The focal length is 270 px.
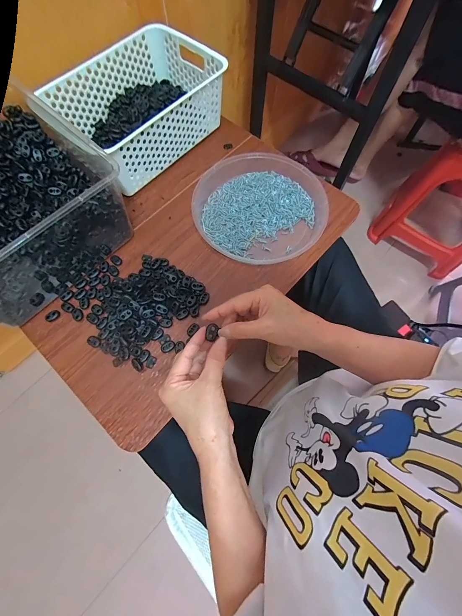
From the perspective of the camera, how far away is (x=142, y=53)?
21.79 inches

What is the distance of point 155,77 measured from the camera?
1.957 feet

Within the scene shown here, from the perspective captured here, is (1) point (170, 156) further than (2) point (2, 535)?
No

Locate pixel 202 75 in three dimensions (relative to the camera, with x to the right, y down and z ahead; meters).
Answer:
(-0.058, -0.469, 0.547)

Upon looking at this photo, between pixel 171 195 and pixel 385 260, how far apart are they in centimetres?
96.0

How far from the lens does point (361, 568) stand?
17.2 cm

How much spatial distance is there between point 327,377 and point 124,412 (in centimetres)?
30.2

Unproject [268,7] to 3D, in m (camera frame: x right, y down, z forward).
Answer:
(0.096, -0.757, 0.684)

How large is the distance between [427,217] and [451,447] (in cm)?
132.7

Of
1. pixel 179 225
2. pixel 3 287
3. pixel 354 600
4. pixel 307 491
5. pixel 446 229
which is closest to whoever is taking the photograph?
pixel 354 600

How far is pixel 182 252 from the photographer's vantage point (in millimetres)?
493

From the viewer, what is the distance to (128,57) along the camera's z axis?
538 mm

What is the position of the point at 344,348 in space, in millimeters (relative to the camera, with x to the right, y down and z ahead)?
(132, 48, 317)

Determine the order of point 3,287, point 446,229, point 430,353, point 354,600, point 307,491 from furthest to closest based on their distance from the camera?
point 446,229, point 3,287, point 430,353, point 307,491, point 354,600

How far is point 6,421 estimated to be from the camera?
91.4 centimetres

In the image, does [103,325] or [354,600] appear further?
[103,325]

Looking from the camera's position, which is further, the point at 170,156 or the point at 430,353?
the point at 170,156

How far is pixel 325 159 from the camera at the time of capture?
110.2cm

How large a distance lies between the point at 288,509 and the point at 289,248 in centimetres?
37.5

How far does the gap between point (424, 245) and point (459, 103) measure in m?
0.449

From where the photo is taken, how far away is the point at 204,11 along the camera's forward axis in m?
0.649

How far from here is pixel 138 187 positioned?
1.714 feet

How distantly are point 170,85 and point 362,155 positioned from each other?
85.2 centimetres
